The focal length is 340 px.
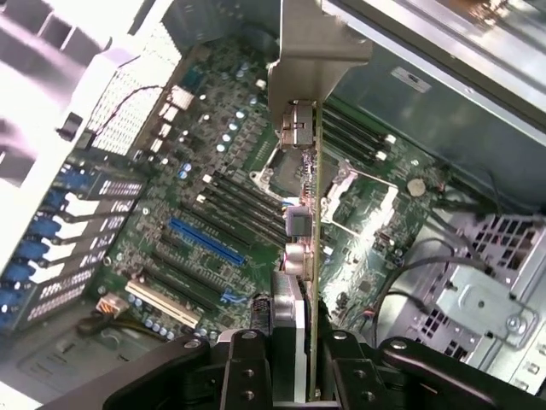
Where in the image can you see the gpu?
(304, 248)

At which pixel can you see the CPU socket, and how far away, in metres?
(358,192), 0.368 metres

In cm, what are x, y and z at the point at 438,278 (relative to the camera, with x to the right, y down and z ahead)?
(19.0, 7.9, 38.2)

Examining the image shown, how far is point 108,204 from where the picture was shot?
304mm

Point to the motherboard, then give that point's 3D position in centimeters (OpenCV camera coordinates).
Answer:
(214, 154), at (-6.3, -5.9, 36.6)

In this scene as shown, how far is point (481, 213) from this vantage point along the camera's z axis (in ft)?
1.253

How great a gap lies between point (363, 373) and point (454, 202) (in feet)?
1.155

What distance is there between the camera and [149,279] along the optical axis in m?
0.366

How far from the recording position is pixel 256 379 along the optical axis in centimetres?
8.2

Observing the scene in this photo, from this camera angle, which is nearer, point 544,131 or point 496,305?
point 544,131

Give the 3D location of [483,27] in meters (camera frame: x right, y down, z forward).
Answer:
(0.244, -0.209, 0.383)

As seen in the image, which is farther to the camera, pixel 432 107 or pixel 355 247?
pixel 355 247

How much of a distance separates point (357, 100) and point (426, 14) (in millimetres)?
149

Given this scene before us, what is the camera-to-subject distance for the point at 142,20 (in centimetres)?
23.0

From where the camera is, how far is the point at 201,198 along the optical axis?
34.4 centimetres

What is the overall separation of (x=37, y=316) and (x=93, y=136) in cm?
17.1

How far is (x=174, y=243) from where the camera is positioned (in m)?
0.363

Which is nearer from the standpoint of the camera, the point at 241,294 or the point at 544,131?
the point at 544,131

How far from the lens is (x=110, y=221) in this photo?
0.329m

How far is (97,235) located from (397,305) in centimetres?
32.9
